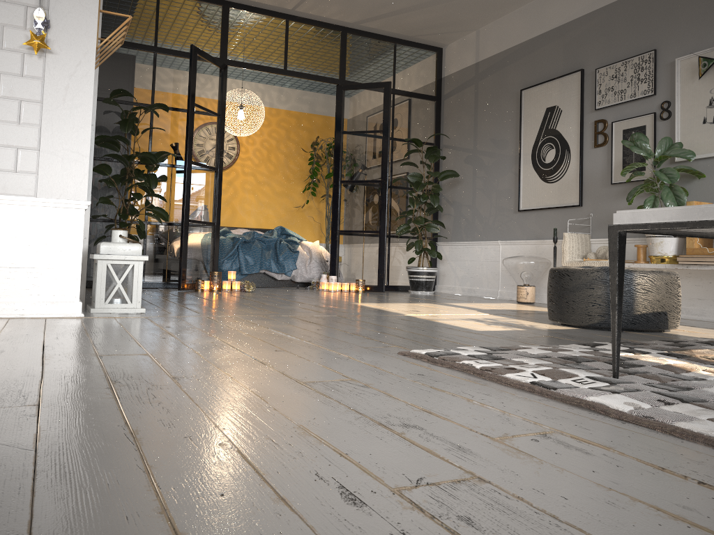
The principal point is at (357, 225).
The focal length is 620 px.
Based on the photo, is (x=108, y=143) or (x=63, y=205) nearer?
(x=63, y=205)

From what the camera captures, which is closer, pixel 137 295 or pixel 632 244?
pixel 137 295

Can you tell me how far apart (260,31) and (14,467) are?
6164 mm

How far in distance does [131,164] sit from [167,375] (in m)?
4.35

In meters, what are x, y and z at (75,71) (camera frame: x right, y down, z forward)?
(-1.45, -0.79, 3.18)

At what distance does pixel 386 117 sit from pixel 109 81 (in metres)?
2.82

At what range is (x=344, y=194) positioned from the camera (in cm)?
686

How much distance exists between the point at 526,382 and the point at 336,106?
5.59 metres

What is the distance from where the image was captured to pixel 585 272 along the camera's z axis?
3431 mm

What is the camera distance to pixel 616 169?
16.8ft

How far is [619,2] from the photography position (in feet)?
17.1

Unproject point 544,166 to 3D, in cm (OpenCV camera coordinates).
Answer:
(178, -56, 588)

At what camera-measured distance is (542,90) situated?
5962 millimetres

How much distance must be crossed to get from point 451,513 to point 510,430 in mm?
463

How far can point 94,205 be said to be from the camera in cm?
579

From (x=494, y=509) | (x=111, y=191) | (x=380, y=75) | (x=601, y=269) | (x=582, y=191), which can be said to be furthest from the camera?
(x=380, y=75)

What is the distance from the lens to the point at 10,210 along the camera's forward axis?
9.99ft

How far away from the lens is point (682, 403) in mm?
1465

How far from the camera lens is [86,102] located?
3195 millimetres

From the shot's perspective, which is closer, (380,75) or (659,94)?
(659,94)

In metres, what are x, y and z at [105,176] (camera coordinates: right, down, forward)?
(-2.38, -0.46, 5.84)

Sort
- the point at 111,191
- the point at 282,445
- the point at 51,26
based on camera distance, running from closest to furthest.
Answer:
the point at 282,445, the point at 51,26, the point at 111,191

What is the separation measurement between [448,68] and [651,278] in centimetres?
471
